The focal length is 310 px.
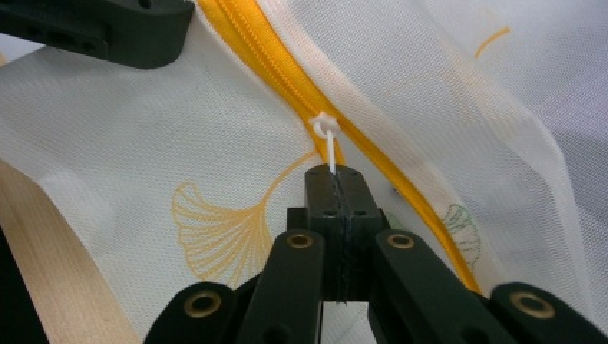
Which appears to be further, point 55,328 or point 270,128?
point 55,328

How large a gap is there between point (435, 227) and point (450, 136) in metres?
0.032

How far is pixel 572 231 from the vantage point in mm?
104

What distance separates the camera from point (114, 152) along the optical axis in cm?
11.9

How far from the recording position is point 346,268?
73 millimetres

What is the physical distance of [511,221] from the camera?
0.357 feet

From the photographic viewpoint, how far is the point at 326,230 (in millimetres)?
71

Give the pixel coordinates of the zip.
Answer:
(287, 68)

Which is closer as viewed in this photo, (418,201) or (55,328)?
(418,201)

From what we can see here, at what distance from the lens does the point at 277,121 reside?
0.110 metres

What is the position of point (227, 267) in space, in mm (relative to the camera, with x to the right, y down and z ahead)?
(-29, 36, 116)

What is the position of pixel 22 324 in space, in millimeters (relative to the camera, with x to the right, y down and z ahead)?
(-136, 74, 150)

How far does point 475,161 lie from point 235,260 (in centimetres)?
9.3

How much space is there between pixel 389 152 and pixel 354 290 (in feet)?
0.170

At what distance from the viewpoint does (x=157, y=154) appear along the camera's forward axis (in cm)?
11.8

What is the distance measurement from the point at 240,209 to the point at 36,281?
0.125 metres

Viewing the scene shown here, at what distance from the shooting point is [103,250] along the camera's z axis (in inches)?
4.49
